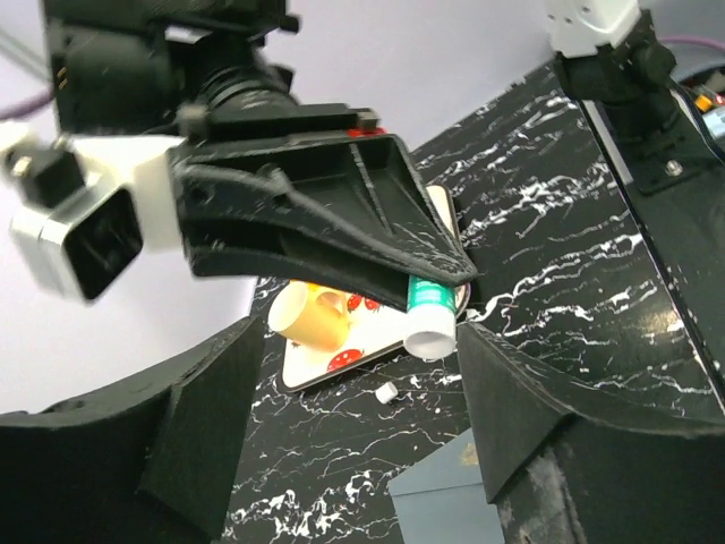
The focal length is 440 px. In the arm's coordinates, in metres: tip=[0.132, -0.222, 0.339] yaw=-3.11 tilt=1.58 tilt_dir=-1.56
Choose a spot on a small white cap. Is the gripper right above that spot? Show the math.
Small white cap: pixel (385, 392)
Going straight down, the gripper lands at: (643, 518)
Gap right in the picture ≈ -0.233 m
Gap up in the picture ≈ 0.175 m
Picture right, in the arm's axes = (cos(yaw), sin(yaw)) = (cos(-3.11), sin(-3.11)) = (-1.000, -0.032)
Picture up, in the arm's axes = (-sin(yaw), cos(yaw)) = (0.032, -1.000)
Move = gap right * picture right + gap up * picture up = -0.233 * (-1.000, -0.032) + 0.175 * (0.032, -1.000) = (0.239, -0.168) m
New position = tip + move = (0.132, -0.222) + (0.239, -0.168) = (0.371, -0.390) m
Distance to move = sqrt(0.239^2 + (-0.168)^2) = 0.292 m
Lined up (within 0.02 m)? 0.292 >= 0.02, so no
